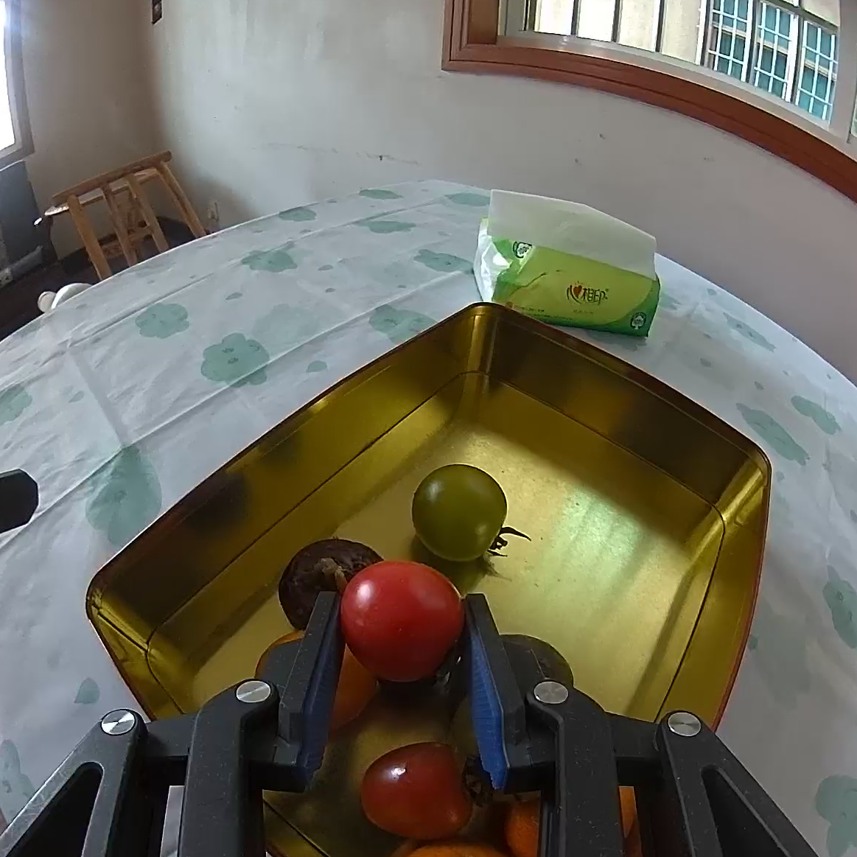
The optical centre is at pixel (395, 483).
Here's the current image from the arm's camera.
Measured from the camera, what are the coordinates of the green tissue pack along x right, y down, z forward? Please use m.
(0.123, -0.137, 0.280)
